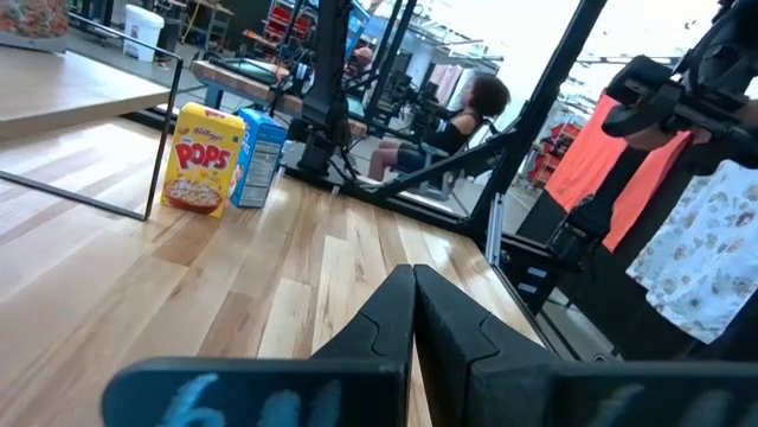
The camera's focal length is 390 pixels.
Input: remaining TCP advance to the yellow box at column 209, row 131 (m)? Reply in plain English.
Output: Approximately 0.352 m.
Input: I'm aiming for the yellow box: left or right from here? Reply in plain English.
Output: Going by the photo, left.
